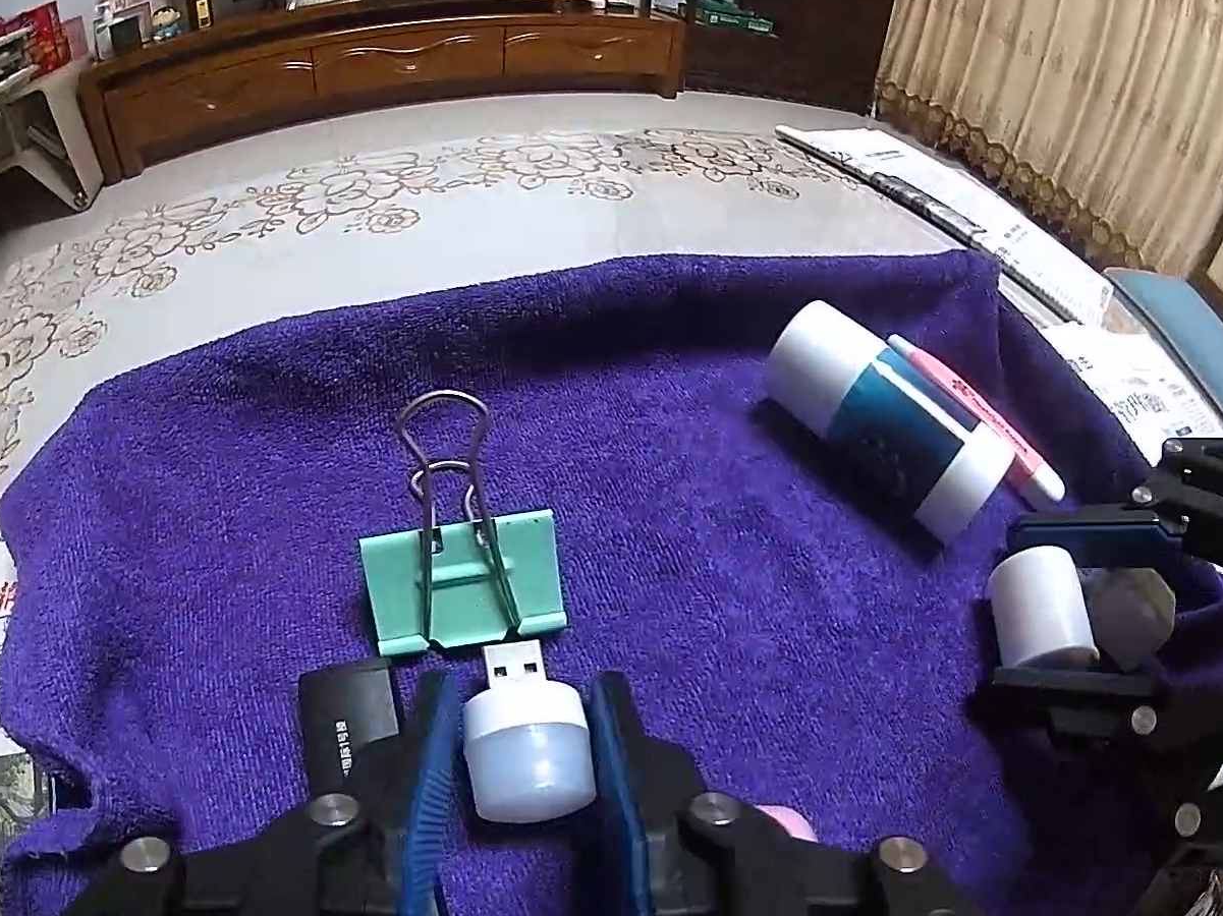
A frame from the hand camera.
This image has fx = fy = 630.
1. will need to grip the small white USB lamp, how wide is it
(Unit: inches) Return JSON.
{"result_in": 0.9}
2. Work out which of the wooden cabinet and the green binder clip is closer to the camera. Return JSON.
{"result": "green binder clip"}
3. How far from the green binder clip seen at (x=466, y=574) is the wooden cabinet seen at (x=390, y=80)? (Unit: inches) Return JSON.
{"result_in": 74.7}
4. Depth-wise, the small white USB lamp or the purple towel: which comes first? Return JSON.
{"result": "small white USB lamp"}
